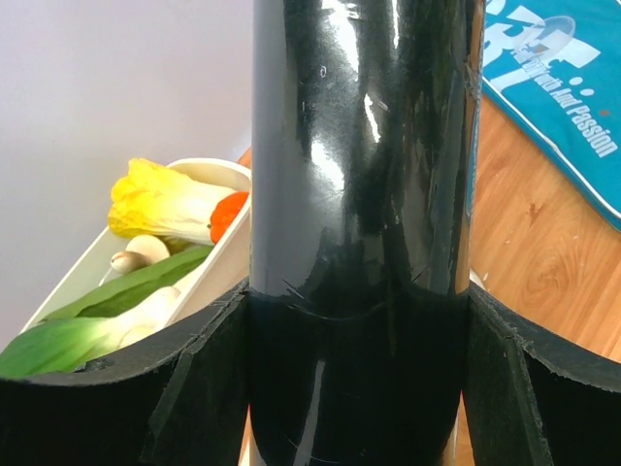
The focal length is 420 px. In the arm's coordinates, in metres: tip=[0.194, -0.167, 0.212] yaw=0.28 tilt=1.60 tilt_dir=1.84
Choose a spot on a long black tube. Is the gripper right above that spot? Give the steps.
Long black tube: at (368, 91)
Where the gripper would land: (358, 286)
Gap right in the picture ≈ 0.038 m
Gap up in the picture ≈ 0.004 m
Picture right, in the arm's axes = (cos(yaw), sin(yaw)) = (cos(0.28), sin(0.28)) = (0.961, 0.276)
Picture up, in the arm's axes = (-sin(yaw), cos(yaw)) = (-0.276, 0.961)
Move = gap right × picture right + gap up × picture up = 0.038 × (0.961, 0.276) + 0.004 × (-0.276, 0.961) = (0.035, 0.014) m
Target = tip + move = (0.194, -0.167) + (0.035, 0.014) = (0.229, -0.153) m
Length of the move = √(0.035² + 0.014²) = 0.038 m
Lined up (within 0.02 m)? 0.038 ≥ 0.02, so no
